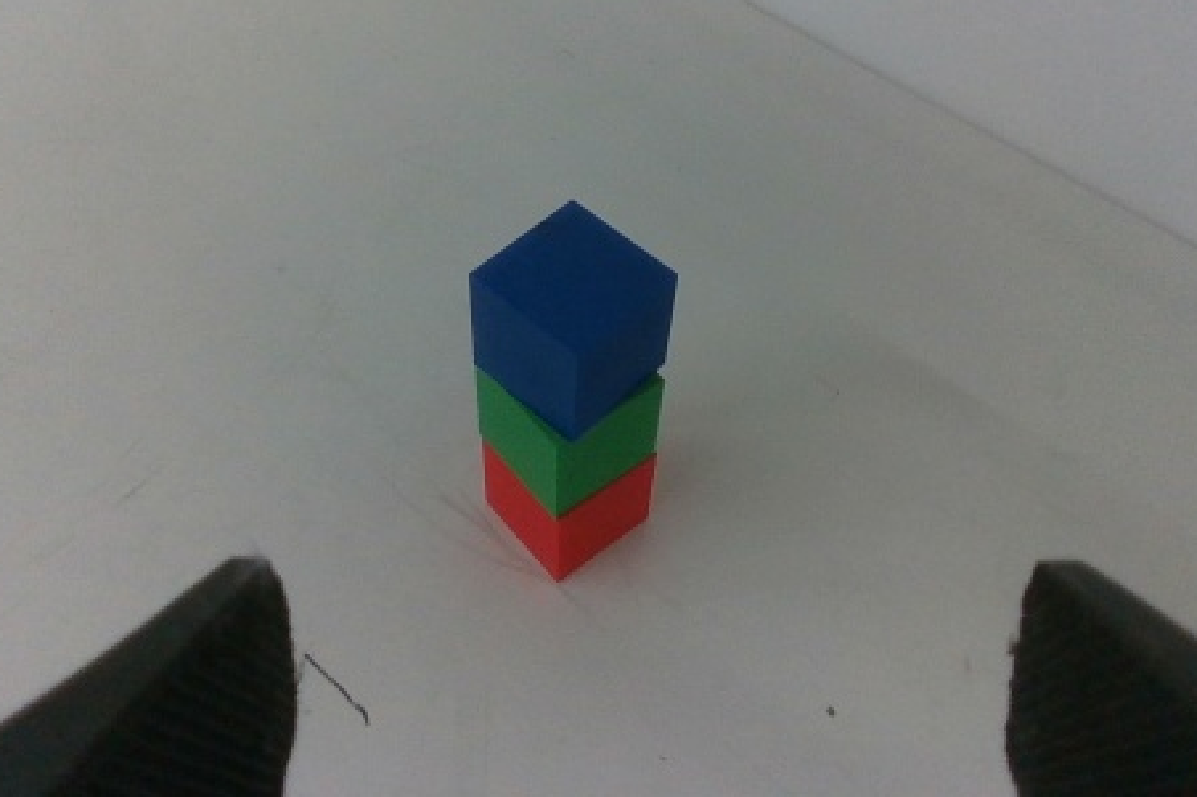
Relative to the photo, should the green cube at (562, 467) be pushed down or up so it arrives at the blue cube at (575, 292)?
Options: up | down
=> up
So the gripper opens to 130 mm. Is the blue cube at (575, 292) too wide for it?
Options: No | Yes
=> No
